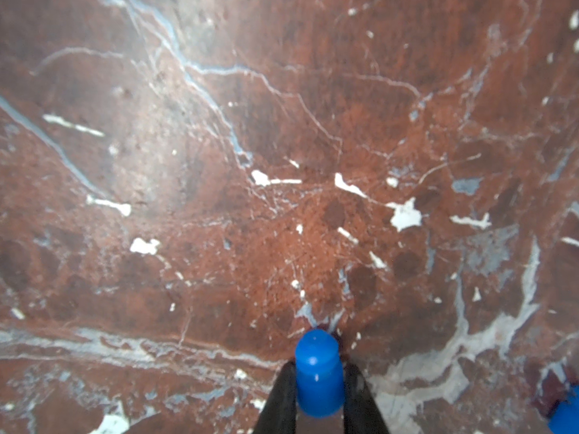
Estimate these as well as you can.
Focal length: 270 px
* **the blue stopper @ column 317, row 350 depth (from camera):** 8.5 cm
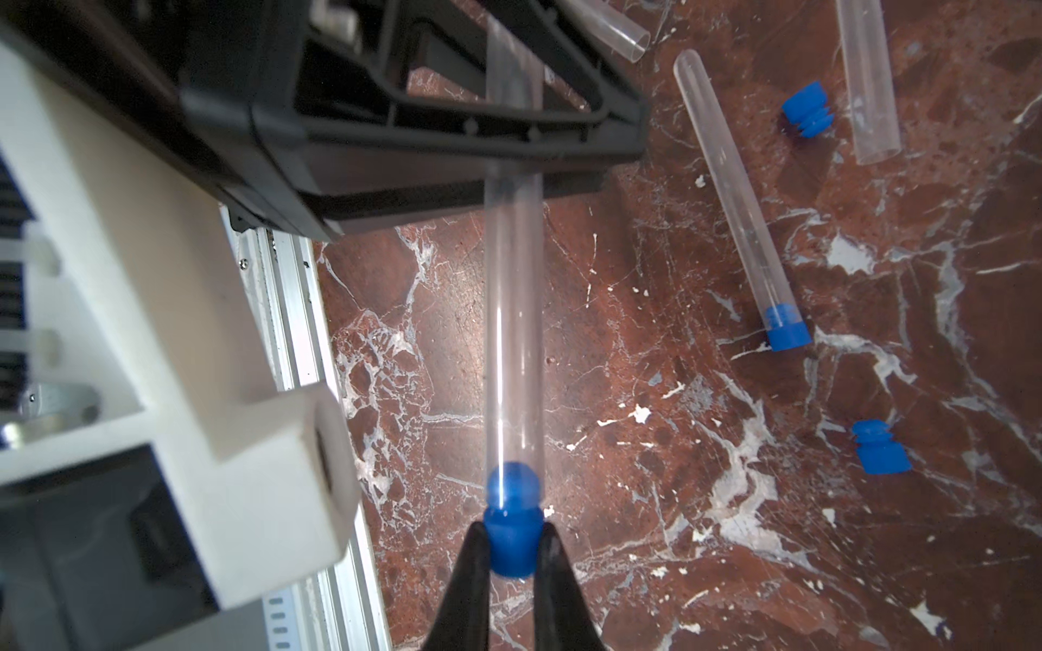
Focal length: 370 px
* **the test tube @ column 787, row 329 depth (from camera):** 17.7 cm
